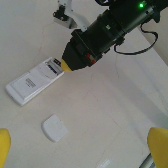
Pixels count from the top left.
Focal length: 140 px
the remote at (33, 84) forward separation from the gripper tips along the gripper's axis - 21 centimetres.
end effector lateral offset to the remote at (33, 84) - Left by 10 centimetres.
